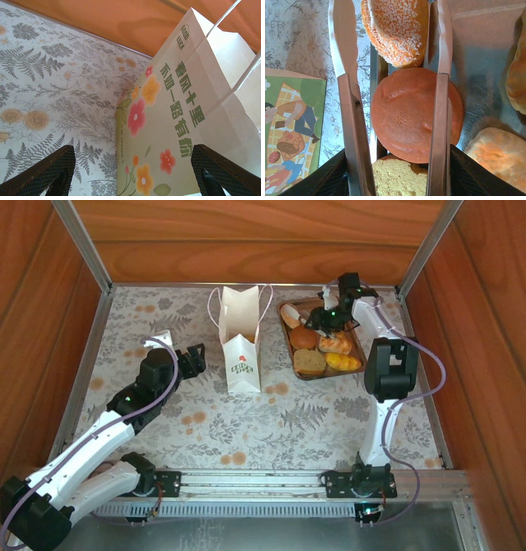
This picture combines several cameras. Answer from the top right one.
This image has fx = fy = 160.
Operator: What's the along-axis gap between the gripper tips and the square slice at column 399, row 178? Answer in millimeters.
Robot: 40 millimeters
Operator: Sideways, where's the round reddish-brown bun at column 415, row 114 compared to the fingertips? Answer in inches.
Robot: 0.6 inches right
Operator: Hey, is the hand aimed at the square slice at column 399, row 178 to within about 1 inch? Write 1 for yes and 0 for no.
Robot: 0
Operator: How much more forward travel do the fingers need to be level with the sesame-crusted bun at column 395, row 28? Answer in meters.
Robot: 0.077 meters
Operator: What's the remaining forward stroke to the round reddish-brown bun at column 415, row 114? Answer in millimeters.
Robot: 40 millimeters
